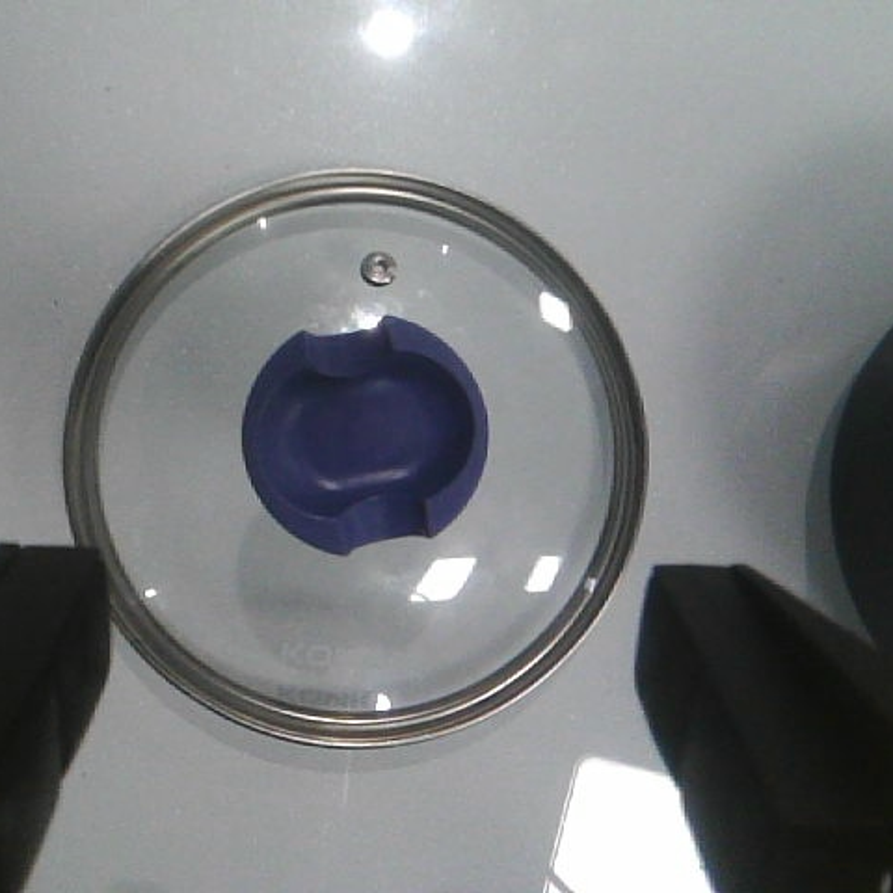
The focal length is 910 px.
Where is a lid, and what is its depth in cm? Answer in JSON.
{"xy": [354, 445], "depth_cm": 23.3}
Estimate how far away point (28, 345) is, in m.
0.281
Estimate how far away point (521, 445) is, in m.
0.286
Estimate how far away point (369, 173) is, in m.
0.292
